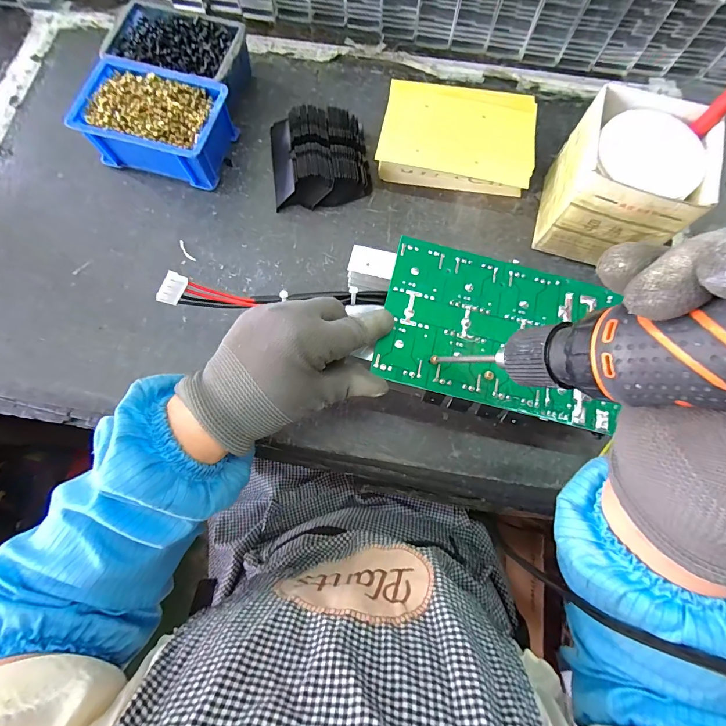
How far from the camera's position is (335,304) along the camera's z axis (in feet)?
0.88

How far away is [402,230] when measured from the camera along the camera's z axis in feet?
1.37

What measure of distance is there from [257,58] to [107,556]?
23.33 inches

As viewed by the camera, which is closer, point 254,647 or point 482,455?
point 254,647

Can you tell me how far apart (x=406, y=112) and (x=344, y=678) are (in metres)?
0.50

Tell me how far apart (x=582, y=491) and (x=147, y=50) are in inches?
24.67

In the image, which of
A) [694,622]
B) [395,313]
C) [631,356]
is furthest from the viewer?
[395,313]

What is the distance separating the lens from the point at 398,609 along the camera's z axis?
249 millimetres

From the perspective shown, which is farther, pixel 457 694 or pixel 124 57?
pixel 124 57

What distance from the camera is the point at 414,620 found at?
0.24 metres

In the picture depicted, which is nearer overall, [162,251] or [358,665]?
[358,665]

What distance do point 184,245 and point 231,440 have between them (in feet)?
0.91

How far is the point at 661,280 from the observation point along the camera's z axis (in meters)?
0.11

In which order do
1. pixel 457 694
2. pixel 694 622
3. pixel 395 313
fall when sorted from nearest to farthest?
pixel 694 622 → pixel 457 694 → pixel 395 313

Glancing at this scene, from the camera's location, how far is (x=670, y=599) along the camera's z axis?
0.577 ft

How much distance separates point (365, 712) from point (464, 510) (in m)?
0.32

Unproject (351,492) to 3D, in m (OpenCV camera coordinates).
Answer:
(-0.015, 0.175, 0.488)

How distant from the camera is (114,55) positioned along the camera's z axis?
16.38 inches

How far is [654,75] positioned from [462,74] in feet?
0.88

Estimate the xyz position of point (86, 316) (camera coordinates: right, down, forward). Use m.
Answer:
(-0.295, -0.050, 0.385)

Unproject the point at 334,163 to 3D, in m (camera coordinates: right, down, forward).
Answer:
(-0.032, -0.222, 0.400)

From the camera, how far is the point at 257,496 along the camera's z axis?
1.544 feet

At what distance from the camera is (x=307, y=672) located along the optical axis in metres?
0.20
